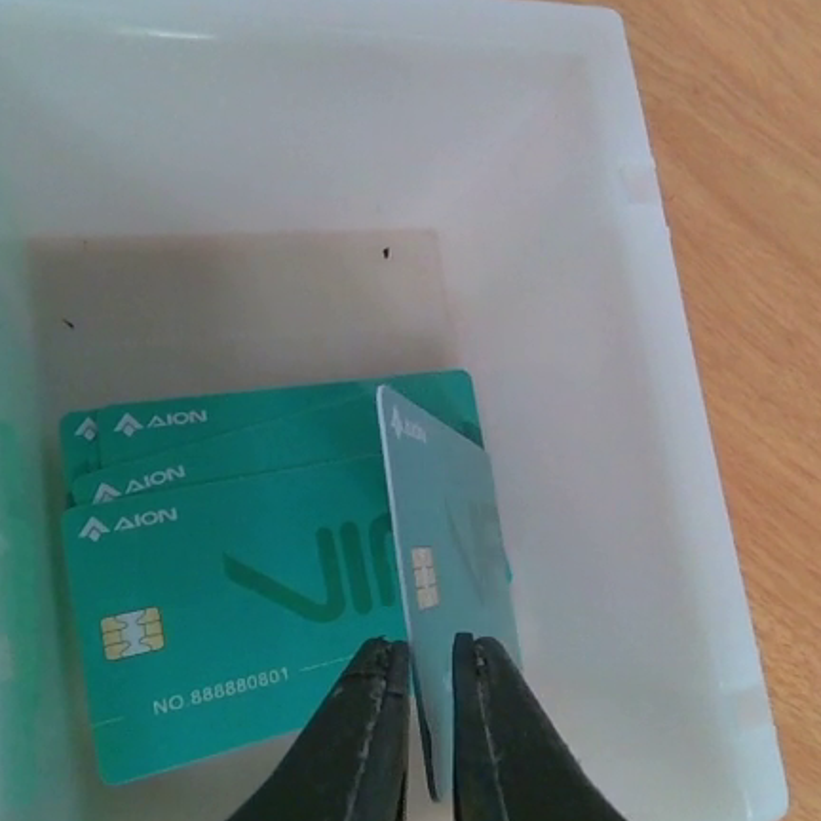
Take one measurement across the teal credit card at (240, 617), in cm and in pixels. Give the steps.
True size ≈ 5.3 cm
Edge pixels: (217, 483), (261, 740)
Size in pixels = √((261 - 217)² + (740 - 483)²) = 261 px
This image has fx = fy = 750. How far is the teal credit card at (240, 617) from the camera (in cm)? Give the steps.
Distance = focal length × true size / size in pixels = 750 × 5.3 / 261 = 15.2 cm
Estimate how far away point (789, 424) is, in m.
0.233
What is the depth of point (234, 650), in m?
0.152
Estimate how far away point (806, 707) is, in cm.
21.7
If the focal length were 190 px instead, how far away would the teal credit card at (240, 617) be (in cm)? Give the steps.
Distance = focal length × true size / size in pixels = 190 × 5.3 / 261 = 3.9 cm
